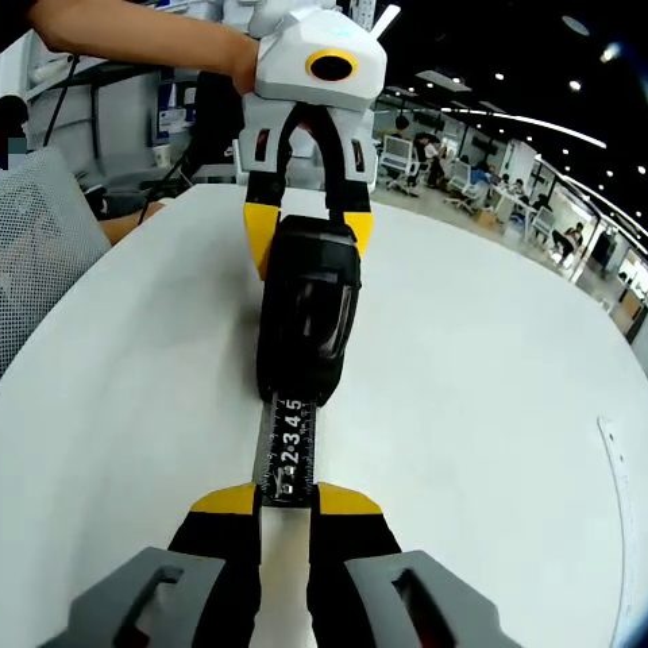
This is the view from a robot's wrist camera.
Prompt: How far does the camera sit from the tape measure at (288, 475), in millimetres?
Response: 118 millimeters or so.

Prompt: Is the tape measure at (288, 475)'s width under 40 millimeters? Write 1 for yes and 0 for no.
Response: 1

